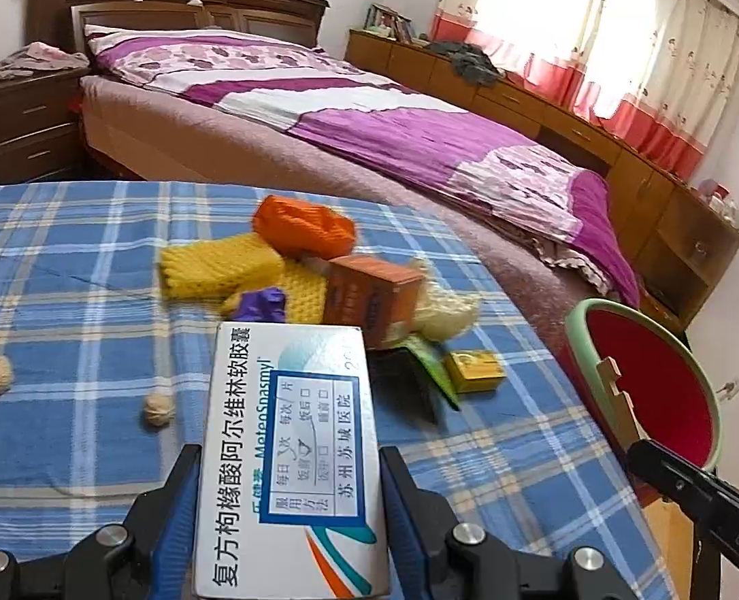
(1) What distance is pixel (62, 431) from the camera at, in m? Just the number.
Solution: 0.165
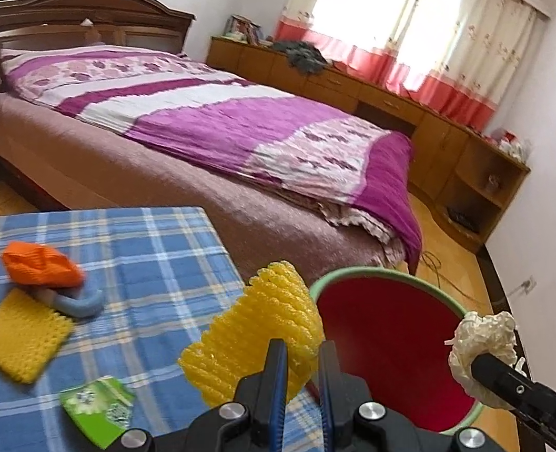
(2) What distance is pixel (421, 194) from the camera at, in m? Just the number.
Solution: 2.755
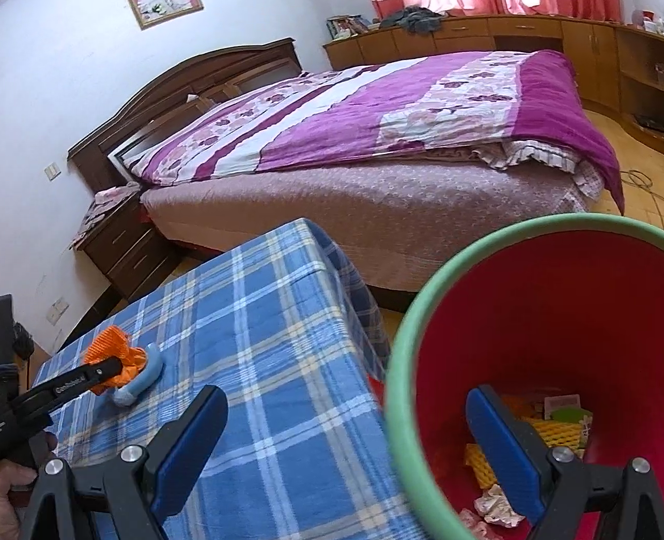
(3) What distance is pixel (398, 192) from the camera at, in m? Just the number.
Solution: 0.595
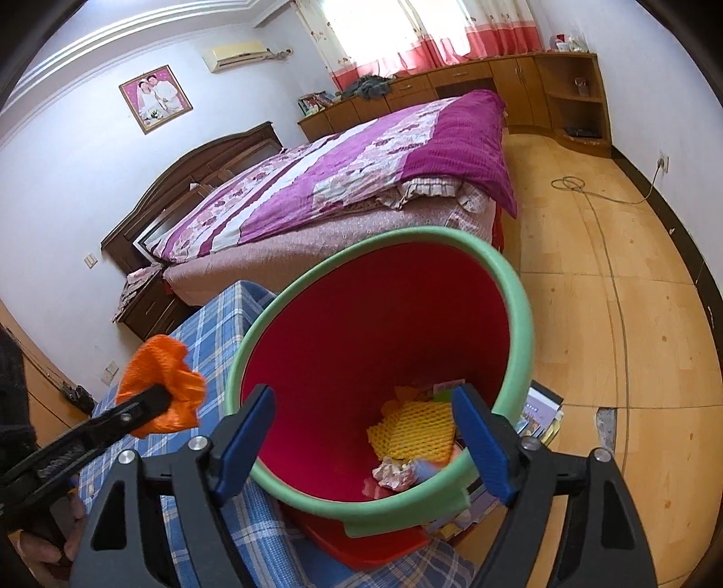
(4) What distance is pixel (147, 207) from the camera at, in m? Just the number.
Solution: 1.543
